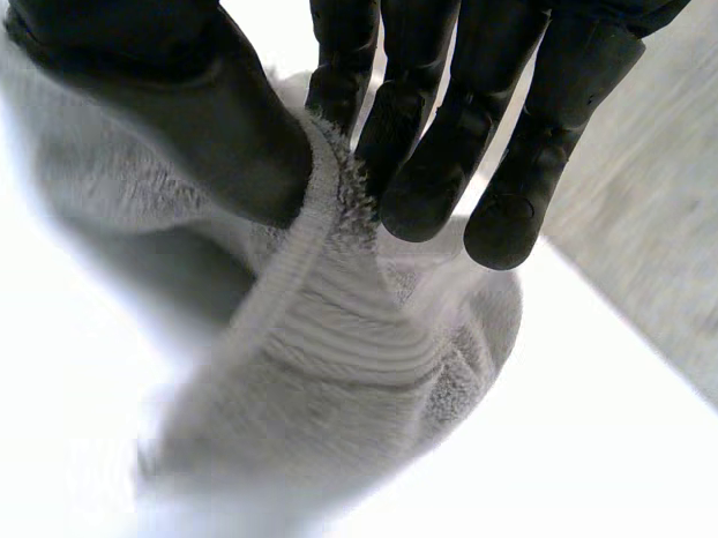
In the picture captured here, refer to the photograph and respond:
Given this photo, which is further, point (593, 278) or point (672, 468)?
point (593, 278)

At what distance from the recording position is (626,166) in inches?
22.65

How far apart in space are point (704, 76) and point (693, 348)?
31.3cm

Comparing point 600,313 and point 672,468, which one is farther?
point 600,313

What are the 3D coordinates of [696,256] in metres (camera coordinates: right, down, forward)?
(0.395, -0.014, 0.530)

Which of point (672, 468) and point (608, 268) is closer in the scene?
point (672, 468)

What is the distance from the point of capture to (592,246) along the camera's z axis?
1.999 feet

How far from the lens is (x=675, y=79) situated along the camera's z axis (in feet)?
1.750

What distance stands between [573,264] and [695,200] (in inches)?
6.19

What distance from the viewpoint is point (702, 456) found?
43.3 centimetres

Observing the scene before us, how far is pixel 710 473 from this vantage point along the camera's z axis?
0.419 m

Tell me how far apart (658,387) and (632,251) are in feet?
0.571

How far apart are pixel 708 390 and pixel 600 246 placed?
206mm

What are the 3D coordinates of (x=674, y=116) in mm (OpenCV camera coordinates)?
(374, -181, 536)

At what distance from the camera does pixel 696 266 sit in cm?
53.0

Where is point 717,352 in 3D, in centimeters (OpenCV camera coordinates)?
(41.2, 9.6, 52.1)

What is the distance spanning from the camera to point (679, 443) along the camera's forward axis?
0.429m

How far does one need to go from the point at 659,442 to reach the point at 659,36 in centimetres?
46.5

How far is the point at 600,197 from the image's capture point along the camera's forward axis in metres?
0.599

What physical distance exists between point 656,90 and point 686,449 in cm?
40.8

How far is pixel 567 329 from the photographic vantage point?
1.574ft
